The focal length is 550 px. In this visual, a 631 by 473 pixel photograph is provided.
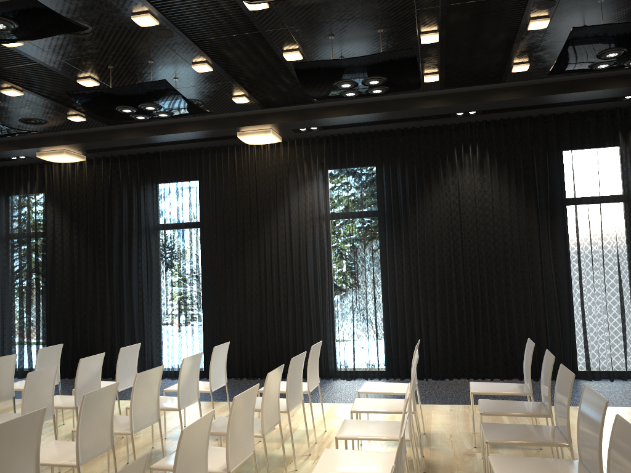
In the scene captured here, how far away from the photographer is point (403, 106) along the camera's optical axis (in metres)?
6.86

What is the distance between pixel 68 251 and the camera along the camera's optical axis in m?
8.74

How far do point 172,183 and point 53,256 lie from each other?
2.29 metres

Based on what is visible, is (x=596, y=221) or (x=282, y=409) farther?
(x=596, y=221)

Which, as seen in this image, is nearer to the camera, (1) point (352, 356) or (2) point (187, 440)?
(2) point (187, 440)

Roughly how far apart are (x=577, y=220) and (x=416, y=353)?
3799 mm

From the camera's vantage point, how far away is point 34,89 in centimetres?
606

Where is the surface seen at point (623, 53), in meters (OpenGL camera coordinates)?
(2.59, 1.53, -4.58)

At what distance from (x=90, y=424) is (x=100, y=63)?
3.55 m

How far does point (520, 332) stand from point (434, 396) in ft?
5.18

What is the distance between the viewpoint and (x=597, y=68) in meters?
4.87

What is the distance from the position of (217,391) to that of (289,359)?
3.59 ft

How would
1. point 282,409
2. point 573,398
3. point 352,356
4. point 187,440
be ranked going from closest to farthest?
1. point 187,440
2. point 282,409
3. point 573,398
4. point 352,356

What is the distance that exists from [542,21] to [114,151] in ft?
20.6

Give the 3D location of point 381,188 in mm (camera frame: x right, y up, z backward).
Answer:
(920, 678, -7657)

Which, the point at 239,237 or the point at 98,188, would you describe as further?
the point at 98,188

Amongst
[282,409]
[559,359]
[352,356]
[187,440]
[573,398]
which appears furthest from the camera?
[352,356]

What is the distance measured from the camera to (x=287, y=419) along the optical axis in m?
5.75

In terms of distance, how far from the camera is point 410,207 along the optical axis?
7482mm

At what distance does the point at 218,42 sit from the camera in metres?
5.05

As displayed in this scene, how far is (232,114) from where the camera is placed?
286 inches

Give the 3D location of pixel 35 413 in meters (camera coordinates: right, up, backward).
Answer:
(-1.50, -0.95, -2.92)

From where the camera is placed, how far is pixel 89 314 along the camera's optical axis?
8.46m
